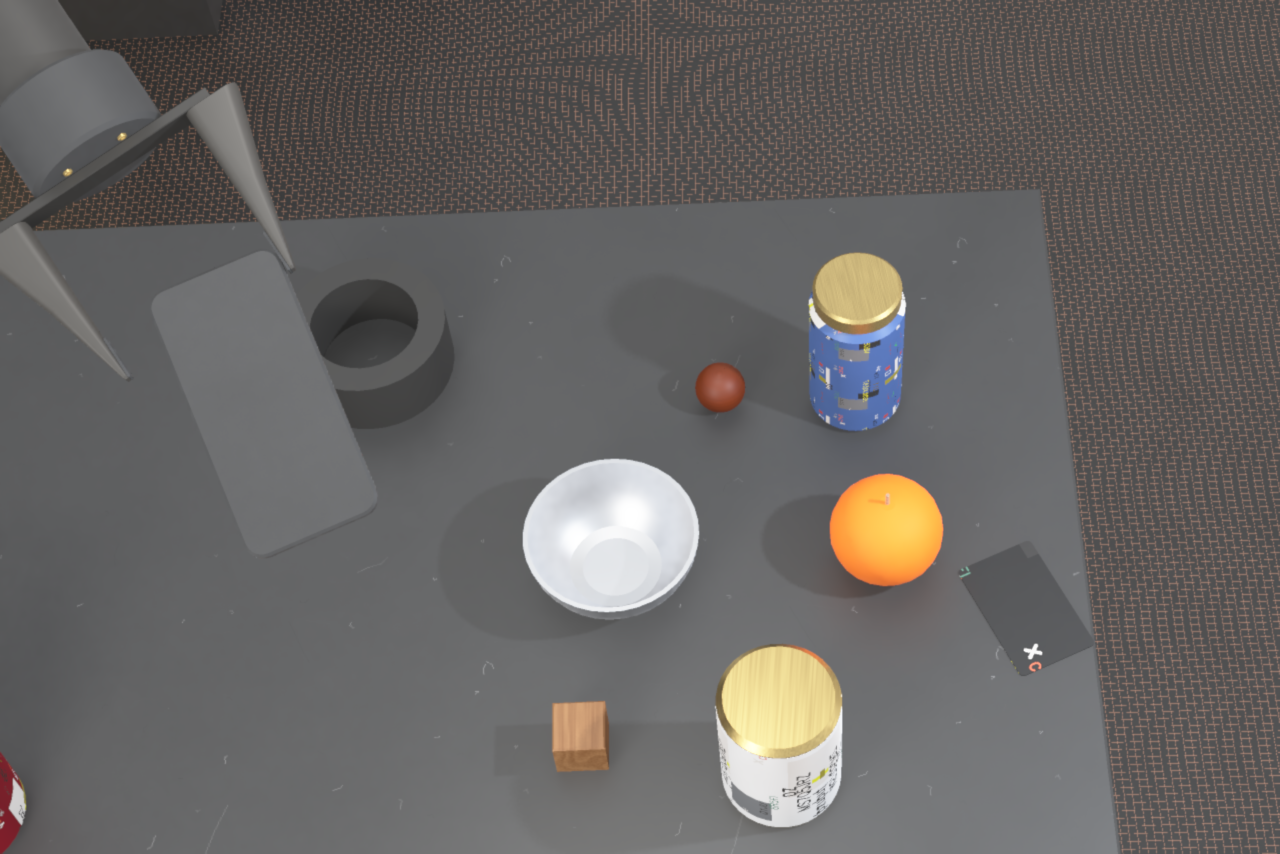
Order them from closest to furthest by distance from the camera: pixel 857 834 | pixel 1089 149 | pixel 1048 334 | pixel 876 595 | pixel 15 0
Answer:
pixel 15 0 < pixel 857 834 < pixel 876 595 < pixel 1048 334 < pixel 1089 149

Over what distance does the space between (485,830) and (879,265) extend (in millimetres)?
439

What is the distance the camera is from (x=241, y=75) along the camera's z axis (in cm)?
298.0

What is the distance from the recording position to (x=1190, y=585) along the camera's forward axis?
8.104 feet

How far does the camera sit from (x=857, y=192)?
110.28 inches

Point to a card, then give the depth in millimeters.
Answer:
(1026,608), 1452 millimeters

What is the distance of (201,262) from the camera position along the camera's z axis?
165.6 centimetres

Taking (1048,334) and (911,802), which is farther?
(1048,334)

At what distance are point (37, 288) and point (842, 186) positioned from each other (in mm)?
1742

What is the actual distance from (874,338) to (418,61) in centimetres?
164.9

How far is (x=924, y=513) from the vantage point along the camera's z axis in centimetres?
142.7

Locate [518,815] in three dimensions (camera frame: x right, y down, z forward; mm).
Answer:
(-76, 242, 1399)

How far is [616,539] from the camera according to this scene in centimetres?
149.8

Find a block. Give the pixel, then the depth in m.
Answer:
(580, 736), 1.389 m

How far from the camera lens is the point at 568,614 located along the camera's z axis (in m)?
1.47

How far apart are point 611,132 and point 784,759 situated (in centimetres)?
169.1

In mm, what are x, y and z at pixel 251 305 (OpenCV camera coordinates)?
(-204, -64, 1179)

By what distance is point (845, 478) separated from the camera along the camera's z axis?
1516 mm

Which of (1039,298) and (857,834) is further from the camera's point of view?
(1039,298)
